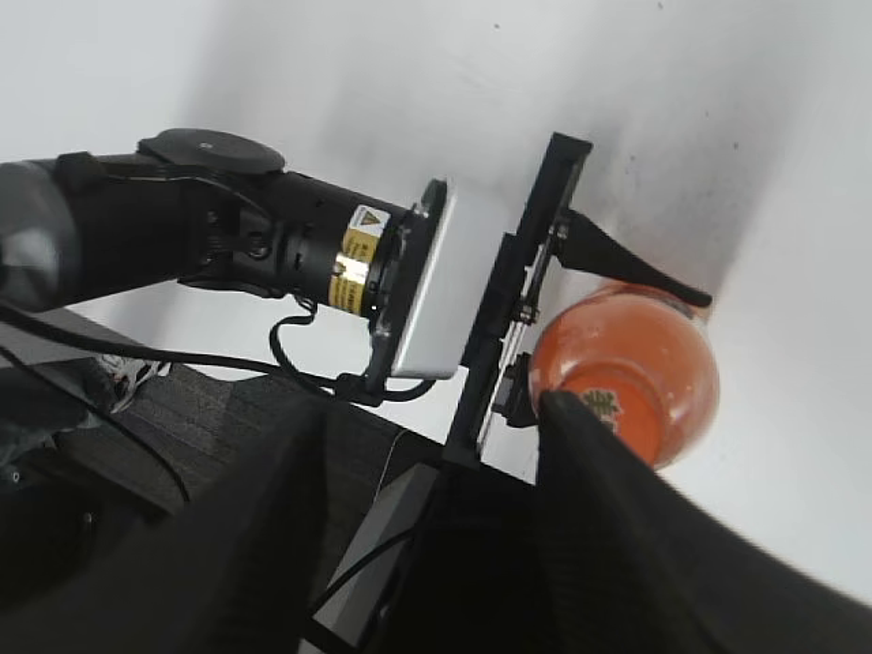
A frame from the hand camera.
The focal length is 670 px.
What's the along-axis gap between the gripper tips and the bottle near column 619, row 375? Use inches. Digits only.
2.1
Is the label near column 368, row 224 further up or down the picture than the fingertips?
up
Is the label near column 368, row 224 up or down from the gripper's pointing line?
down
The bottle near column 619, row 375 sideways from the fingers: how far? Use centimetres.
right: 5.0
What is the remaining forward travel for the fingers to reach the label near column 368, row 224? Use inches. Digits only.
7.7
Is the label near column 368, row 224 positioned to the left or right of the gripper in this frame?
left
